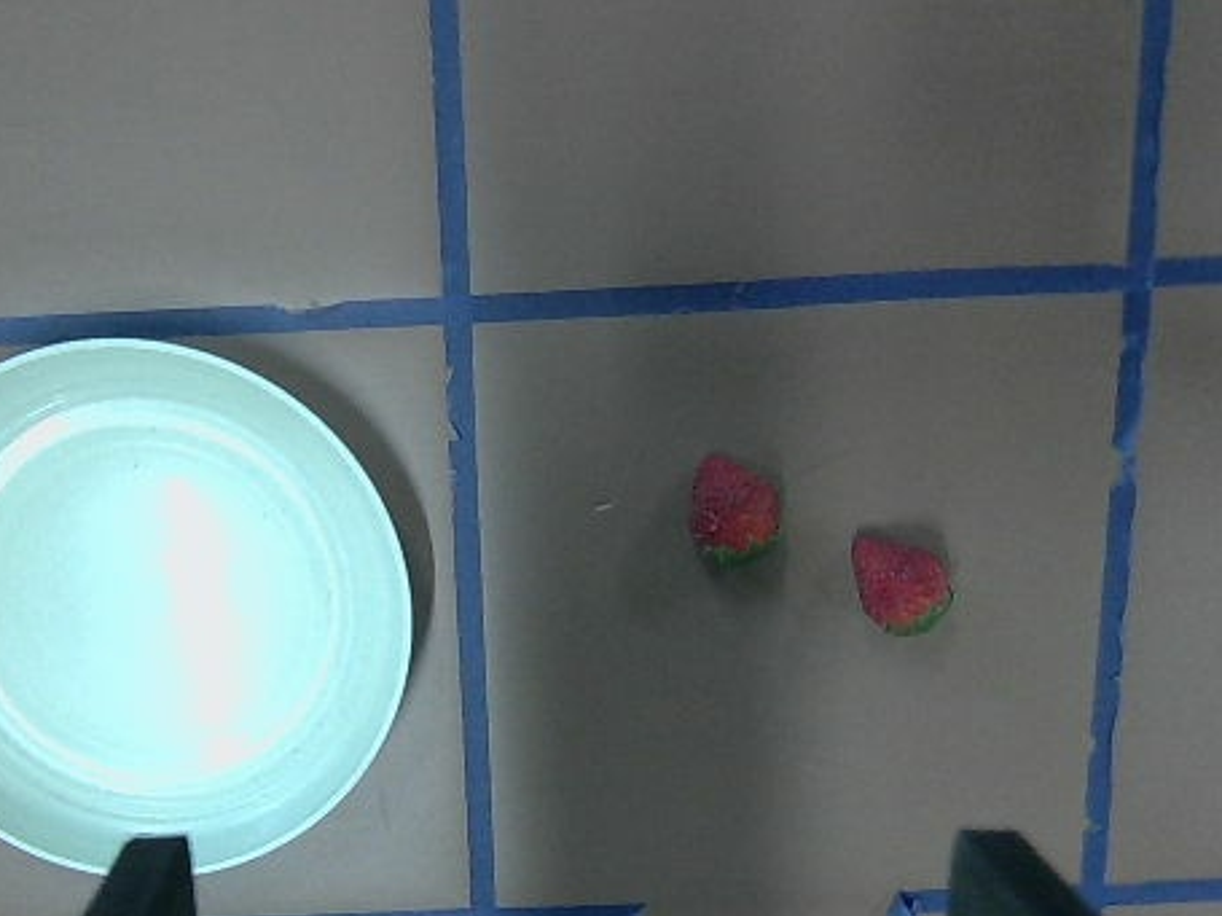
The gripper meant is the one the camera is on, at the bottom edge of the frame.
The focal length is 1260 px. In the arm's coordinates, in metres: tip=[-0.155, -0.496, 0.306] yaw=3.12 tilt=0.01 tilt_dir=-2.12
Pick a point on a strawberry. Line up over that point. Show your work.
Strawberry: at (734, 503)
Going straight down, the gripper lands at: (524, 508)
Gap right in the picture ≈ 0.072 m
Gap up in the picture ≈ 0.005 m
Picture right, in the arm's axes = (cos(yaw), sin(yaw)) = (cos(3.12), sin(3.12)) = (-1.000, 0.022)
Picture up, in the arm's axes = (-sin(yaw), cos(yaw)) = (-0.022, -1.000)
Move = gap right · picture right + gap up · picture up = 0.072 · (-1.000, 0.022) + 0.005 · (-0.022, -1.000) = (-0.072, -0.003) m
Goal = tip + move = (-0.155, -0.496) + (-0.072, -0.003) = (-0.227, -0.499) m
Distance to move = √((-0.072)² + (-0.003)²) = 0.072 m
Lined up already (within 0.02 m)? 0.072 ≥ 0.02, so no
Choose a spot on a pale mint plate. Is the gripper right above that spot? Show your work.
Pale mint plate: at (130, 605)
Going straight down, the gripper lands at: (524, 508)
Gap right in the picture ≈ -0.145 m
Gap up in the picture ≈ -0.033 m
Picture right, in the arm's axes = (cos(yaw), sin(yaw)) = (cos(3.12), sin(3.12)) = (-1.000, 0.022)
Picture up, in the arm's axes = (-sin(yaw), cos(yaw)) = (-0.022, -1.000)
Move = gap right · picture right + gap up · picture up = -0.145 · (-1.000, 0.022) + (-0.033) · (-0.022, -1.000) = (0.146, 0.030) m
Goal = tip + move = (-0.155, -0.496) + (0.146, 0.030) = (-0.009, -0.466) m
Distance to move = √(0.146² + 0.030²) = 0.149 m
Lined up (within 0.02 m)? 0.149 ≥ 0.02, so no
